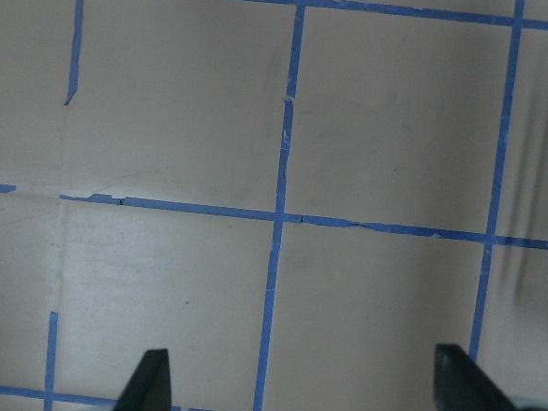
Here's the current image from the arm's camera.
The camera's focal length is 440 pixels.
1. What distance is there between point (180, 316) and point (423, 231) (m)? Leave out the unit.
0.292
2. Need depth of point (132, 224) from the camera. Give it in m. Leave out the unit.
0.491
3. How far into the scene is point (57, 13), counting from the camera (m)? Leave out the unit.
0.474
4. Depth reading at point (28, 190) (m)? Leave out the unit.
0.489
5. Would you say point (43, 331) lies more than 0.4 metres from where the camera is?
yes
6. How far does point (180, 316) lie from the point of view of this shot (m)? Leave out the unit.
0.499
